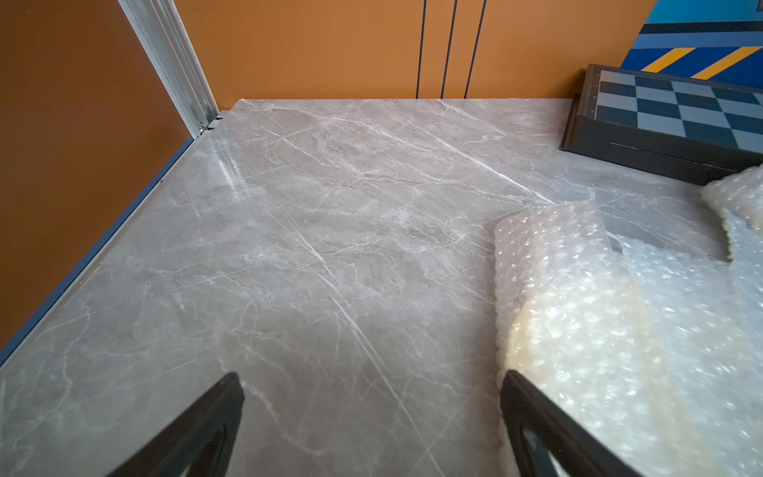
<question>Robot self-check: advance 0.07 m in gripper direction; still short of the bubble wrap sheet at (632,332)? Write 1 for yes and 0 for no.</question>
<answer>0</answer>
<question>Lateral offset direction of the bubble wrap sheet at (632,332) relative to the TCP: left or right?</question>
<answer>Going by the photo, right.</answer>
